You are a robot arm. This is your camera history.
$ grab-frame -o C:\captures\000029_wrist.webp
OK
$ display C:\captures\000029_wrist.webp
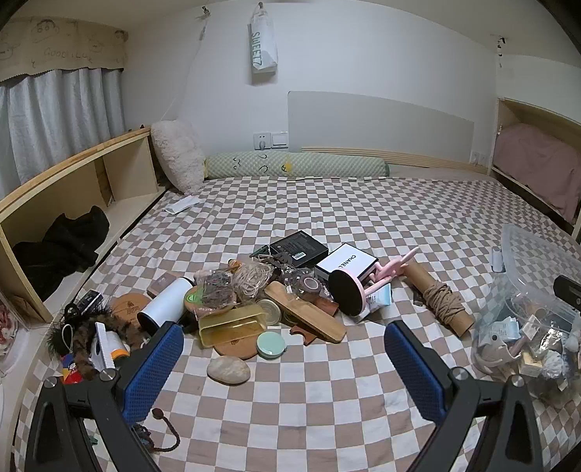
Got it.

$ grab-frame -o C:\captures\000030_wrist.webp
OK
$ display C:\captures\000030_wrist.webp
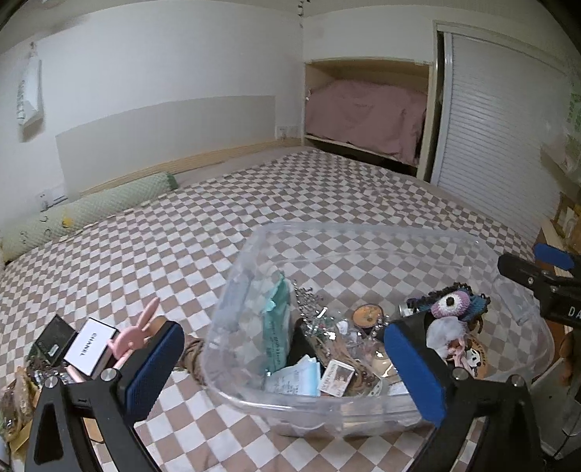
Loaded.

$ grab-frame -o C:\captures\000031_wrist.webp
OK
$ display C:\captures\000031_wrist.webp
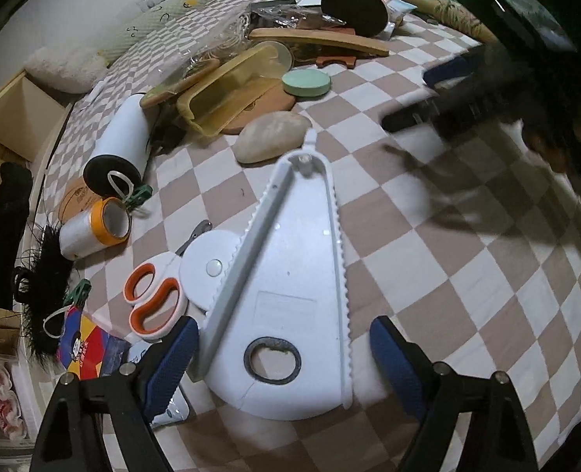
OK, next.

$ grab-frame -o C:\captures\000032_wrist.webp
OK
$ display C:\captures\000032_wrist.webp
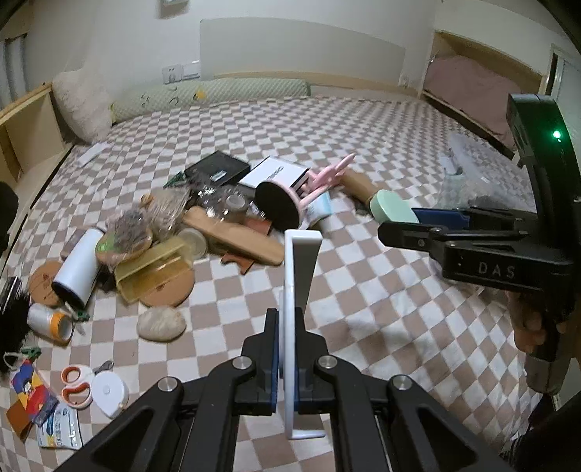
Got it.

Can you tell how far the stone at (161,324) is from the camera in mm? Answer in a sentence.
The stone at (161,324) sits about 256 millimetres away.
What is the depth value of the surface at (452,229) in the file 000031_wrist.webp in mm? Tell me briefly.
About 132 millimetres.
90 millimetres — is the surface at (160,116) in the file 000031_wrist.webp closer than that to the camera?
Nope
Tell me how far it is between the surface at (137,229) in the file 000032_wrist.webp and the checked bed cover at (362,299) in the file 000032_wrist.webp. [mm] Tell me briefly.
~345 millimetres
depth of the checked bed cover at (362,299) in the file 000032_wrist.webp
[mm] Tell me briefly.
Around 323 millimetres.
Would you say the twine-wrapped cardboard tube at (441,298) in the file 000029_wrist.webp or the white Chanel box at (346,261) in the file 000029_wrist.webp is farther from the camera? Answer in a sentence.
I'd go with the white Chanel box.
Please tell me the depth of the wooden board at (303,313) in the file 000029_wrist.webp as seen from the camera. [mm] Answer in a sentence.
It's about 416 millimetres away.
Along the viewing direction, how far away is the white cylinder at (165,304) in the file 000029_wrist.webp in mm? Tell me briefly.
Around 376 millimetres.
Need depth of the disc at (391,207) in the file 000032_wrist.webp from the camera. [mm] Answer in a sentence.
Its depth is about 179 millimetres.
